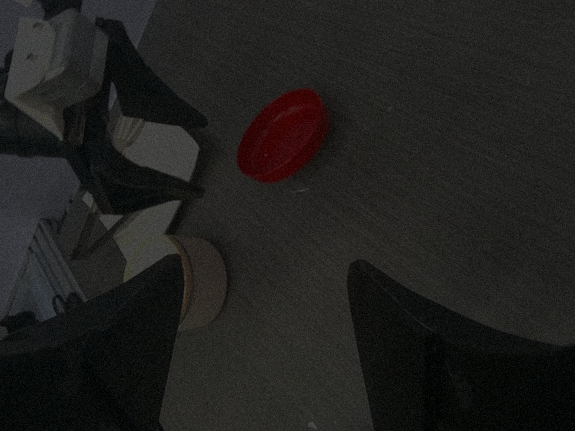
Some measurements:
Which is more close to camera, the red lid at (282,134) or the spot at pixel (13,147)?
the spot at pixel (13,147)
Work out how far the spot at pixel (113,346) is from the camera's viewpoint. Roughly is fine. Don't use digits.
eight centimetres
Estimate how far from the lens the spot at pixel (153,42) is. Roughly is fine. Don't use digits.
sixty-two centimetres
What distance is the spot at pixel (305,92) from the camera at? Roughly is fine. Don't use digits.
forty-one centimetres
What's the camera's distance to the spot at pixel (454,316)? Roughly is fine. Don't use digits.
nine centimetres
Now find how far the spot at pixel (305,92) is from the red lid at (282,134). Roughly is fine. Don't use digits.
six centimetres
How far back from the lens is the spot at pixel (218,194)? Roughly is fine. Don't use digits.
fifty centimetres
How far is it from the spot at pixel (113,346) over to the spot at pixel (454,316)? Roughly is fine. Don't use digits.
eight centimetres
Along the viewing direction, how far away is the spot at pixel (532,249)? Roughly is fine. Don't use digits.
thirty centimetres
